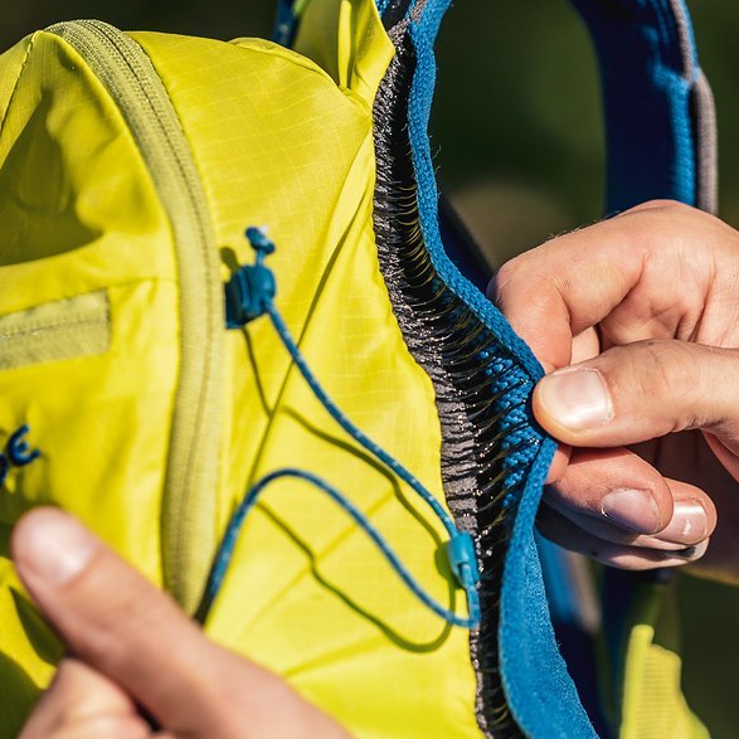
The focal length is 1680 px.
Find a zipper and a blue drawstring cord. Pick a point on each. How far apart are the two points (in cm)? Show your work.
Zipper: at (195, 304), depth: about 40.3 cm
Blue drawstring cord: at (457, 545), depth: about 42.1 cm
Gap in the image plane: about 8.6 cm
Depth gap = 42.1 - 40.3 = 1.8 cm
Straight-line distance = sqrt(gap in the image plane^2 + depth gap^2) = sqrt(8.6^2 + 1.8^2) = 8.8 cm
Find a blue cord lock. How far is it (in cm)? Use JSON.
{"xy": [251, 283], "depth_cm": 40.5}
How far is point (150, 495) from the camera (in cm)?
39.8
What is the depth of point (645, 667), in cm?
55.9
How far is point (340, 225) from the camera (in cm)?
43.6
